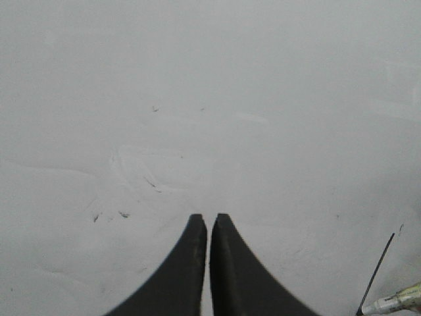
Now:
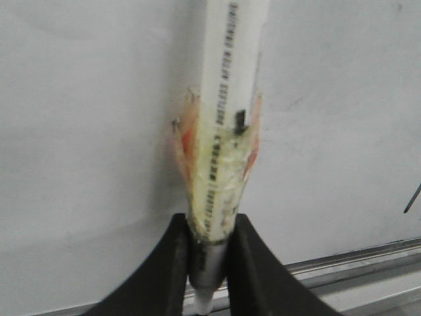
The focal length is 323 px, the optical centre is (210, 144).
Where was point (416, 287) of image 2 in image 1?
out of view
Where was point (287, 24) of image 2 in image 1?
[294, 225]
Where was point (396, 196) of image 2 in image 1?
[350, 302]
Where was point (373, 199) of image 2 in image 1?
[337, 303]
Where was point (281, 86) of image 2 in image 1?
[291, 246]
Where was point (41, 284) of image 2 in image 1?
out of view
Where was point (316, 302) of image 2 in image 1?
on the gripper
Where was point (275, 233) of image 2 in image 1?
out of view
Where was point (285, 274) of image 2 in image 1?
on the gripper
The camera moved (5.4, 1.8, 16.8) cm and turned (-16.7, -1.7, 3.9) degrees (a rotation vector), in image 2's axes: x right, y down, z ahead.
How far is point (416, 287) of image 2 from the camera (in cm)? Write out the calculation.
In image 1: out of view, so can't triangulate
Depth by eye ≈ 24.8 cm
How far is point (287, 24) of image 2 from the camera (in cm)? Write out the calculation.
In image 1: (294, 225)
Lens distortion: small
With the camera's turn undone = (294, 225) rotated by (16.7, 1.7, -3.9) degrees = (304, 123)
Shift in y = 123 - 24 = 99 px
Pixels from centre = 123 - 144 = -21 px
Depth = (focal length × move down - pixels from centre × move ahead) / shift = (323 × 1.8 - (-21) × 16.8) / 99 = (581.4 - (-352.8)) / 99 = 934.2 / 99 = 9.4 cm
